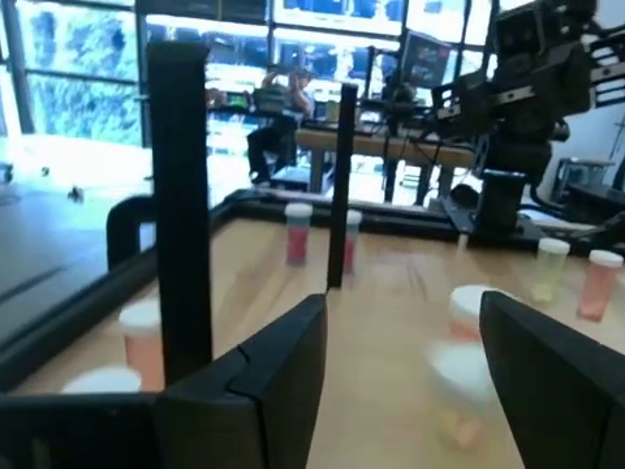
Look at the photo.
Query: Cutting a taut straight cable from the camera to each object, which object, the wider white cap @ (139,319) or the pale yellow medicine bottle @ (552,248), gets the shorter cable?
A: the wider white cap B: the pale yellow medicine bottle
Result: A
Query: Which of the white round cap @ (298,210) or the wider white cap @ (139,319) would a right-to-left scan of the image pass over second?
A: the wider white cap B: the white round cap
Result: A
Query: To drag a selection box from the center of the pale yellow medicine bottle @ (552,248) to the center of the wider white cap @ (139,319) in top-origin pixel coordinates, would the y displacement be positive or negative?
A: negative B: positive
Result: B
Query: Trimming the picture strip by strip from its bottom, does the wider white cap @ (139,319) survive longer than the white round cap @ (298,210)?
A: yes B: no
Result: B
Query: If a cursor moved straight across the picture from left to right, would it pass the pale yellow medicine bottle @ (552,248) before the wider white cap @ (139,319)?
A: no B: yes
Result: A
Query: Suppose a depth sensor read the pale yellow medicine bottle @ (552,248) as exactly as far away as the wider white cap @ (139,319), and the reading for the wider white cap @ (139,319) was accurate. Was the reading for the pale yellow medicine bottle @ (552,248) too high or too low?
A: too low B: too high
Result: A
